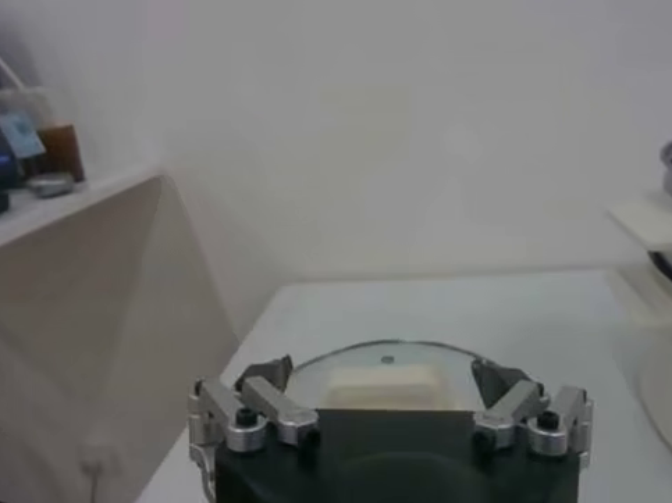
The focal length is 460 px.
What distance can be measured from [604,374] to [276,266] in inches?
18.78

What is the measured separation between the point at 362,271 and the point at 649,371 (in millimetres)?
410

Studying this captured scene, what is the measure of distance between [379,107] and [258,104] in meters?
0.17

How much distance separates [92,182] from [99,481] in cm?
73.2

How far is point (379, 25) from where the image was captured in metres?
0.58

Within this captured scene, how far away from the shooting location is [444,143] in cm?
60.8

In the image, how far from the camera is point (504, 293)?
0.59 m

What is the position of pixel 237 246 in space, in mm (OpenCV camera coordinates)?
(-154, -7, 733)

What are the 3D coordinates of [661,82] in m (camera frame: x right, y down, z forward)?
(0.388, -0.202, 0.523)

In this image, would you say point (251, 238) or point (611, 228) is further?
point (251, 238)

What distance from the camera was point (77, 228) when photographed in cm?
78.7

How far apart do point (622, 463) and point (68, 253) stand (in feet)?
2.76

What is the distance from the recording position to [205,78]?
65.3 cm

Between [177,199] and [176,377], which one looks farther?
[176,377]

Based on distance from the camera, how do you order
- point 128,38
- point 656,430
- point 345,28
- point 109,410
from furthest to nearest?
point 109,410, point 128,38, point 345,28, point 656,430

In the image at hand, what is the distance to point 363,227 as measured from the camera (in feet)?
2.21

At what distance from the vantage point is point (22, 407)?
3.213 feet

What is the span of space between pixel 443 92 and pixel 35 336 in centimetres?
85.7

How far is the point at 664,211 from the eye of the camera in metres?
0.28

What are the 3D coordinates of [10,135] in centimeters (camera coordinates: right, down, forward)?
(-39.9, -14.2, 58.8)

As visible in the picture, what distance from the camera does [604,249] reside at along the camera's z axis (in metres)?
0.60

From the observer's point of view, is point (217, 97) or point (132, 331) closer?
point (217, 97)

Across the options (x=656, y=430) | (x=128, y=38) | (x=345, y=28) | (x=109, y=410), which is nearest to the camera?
(x=656, y=430)
